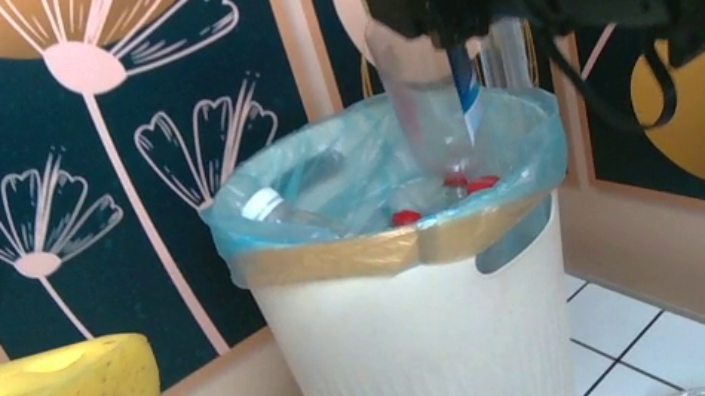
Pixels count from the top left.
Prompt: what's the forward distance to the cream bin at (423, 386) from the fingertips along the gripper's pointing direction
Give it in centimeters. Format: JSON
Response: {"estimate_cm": 20.8}

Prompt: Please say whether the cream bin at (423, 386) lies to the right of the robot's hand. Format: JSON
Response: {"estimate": false}

